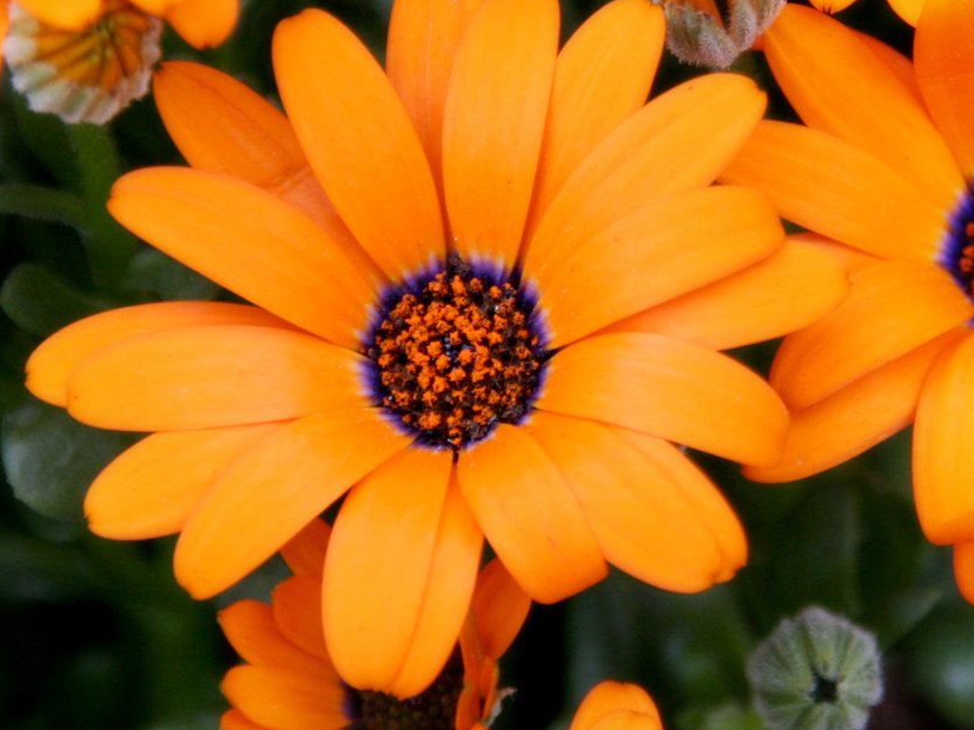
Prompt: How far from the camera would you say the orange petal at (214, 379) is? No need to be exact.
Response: 8 inches

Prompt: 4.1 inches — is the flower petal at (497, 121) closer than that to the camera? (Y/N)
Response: N

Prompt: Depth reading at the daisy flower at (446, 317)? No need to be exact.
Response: 9 inches

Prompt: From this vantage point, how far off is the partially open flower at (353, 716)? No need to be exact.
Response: 8 inches

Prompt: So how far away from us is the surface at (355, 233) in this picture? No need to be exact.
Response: 8 inches

